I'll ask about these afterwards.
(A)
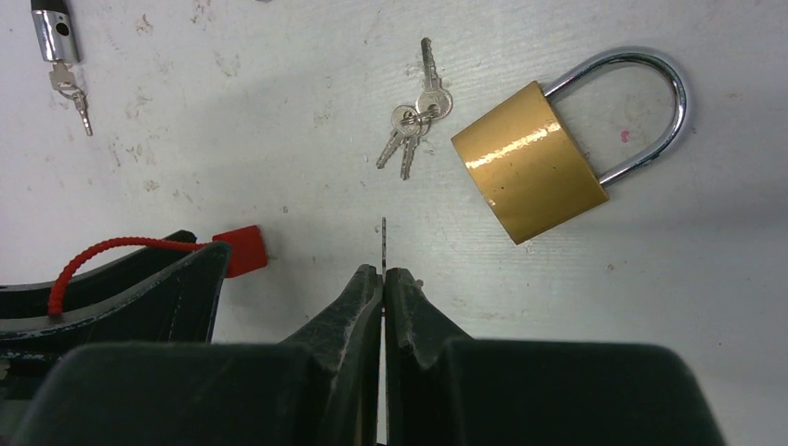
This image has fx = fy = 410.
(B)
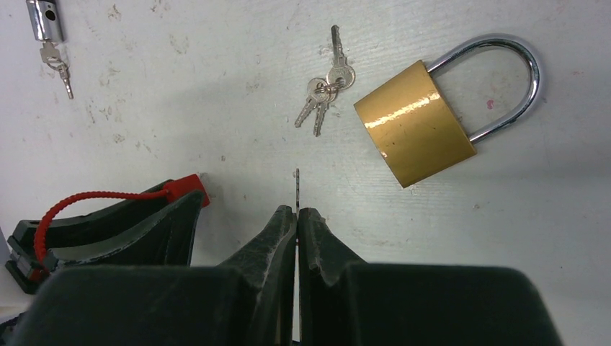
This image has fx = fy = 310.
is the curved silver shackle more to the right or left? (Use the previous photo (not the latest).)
right
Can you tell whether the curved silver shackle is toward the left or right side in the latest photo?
right
